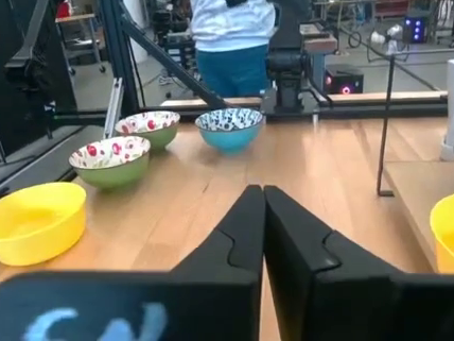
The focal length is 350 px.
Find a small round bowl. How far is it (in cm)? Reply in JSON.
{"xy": [230, 142], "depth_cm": 59.4}
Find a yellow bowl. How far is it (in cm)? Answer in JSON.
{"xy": [10, 227], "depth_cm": 41.6}
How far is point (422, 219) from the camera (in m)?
0.313
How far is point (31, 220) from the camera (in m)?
0.436
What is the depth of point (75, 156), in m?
0.530
